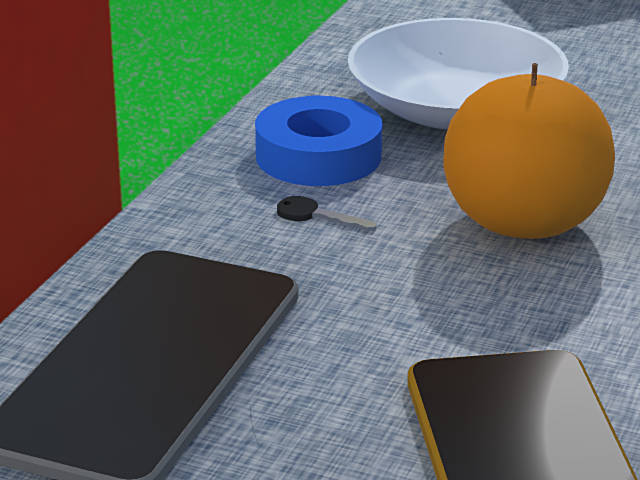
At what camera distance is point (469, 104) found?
0.798 meters

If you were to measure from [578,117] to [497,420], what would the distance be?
168mm

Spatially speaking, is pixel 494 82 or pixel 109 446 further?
pixel 494 82

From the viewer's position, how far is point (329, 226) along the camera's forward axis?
827 mm

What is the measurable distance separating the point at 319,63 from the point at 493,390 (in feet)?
1.118

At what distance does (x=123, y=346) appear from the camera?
72.3 centimetres

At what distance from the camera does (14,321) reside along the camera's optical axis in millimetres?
755

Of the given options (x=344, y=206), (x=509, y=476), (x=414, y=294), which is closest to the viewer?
(x=509, y=476)

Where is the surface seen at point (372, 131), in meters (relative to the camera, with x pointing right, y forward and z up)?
(0.026, 0.872, 0.054)

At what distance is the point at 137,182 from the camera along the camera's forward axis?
8.796 ft

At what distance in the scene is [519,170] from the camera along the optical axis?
2.536ft

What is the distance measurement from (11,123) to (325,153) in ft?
4.767

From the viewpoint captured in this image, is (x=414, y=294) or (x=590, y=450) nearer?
(x=590, y=450)

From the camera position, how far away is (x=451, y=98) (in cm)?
94.0

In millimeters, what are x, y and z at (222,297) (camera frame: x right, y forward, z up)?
(-42, 756, -25)

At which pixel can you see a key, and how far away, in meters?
(311, 210), 0.834 meters

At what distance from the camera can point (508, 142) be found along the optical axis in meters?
0.774

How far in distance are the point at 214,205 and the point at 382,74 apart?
15.4cm
